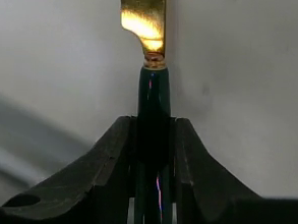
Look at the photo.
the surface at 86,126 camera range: 0.164 m
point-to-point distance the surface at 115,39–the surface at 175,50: 0.023 m
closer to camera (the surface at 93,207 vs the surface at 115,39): the surface at 93,207
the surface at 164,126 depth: 0.144 m
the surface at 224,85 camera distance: 0.155 m
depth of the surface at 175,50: 0.150 m
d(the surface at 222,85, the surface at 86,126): 0.057 m
